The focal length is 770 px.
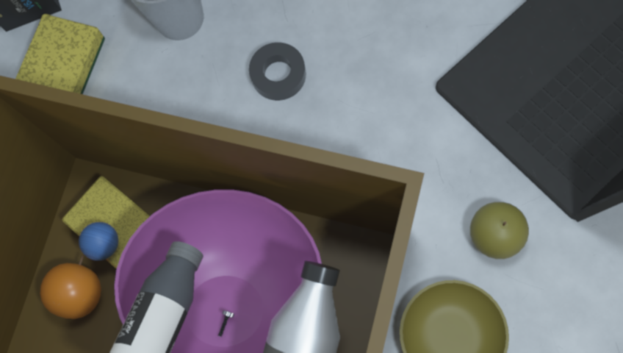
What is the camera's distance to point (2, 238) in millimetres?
762

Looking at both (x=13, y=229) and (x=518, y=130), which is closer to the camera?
(x=13, y=229)

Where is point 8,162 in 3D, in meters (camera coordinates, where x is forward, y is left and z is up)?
(0.739, 0.292, 0.014)

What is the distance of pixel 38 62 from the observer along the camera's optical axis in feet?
2.918

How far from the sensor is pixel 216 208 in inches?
29.81

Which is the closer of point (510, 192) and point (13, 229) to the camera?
point (13, 229)

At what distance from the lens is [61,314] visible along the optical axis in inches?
31.01

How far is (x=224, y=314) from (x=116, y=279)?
110 millimetres

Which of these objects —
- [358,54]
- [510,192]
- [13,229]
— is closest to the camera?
[13,229]

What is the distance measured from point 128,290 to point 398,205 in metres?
0.260

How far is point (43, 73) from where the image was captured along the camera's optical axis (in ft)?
2.904

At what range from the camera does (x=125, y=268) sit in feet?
2.315

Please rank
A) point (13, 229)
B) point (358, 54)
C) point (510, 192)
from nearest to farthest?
point (13, 229)
point (510, 192)
point (358, 54)

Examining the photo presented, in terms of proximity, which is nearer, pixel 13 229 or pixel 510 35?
pixel 13 229

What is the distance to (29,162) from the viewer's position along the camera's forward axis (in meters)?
0.780

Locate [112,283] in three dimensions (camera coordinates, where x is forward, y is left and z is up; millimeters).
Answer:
(838, 217, -117)

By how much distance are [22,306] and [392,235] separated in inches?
16.12

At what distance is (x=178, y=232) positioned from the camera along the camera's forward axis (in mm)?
756

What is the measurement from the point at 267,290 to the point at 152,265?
0.115 meters

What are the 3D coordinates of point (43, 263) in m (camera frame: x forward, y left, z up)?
(0.850, 0.296, -0.096)

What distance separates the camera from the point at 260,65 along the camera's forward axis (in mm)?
878

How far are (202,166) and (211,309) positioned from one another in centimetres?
14.0

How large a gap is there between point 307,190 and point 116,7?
376 millimetres
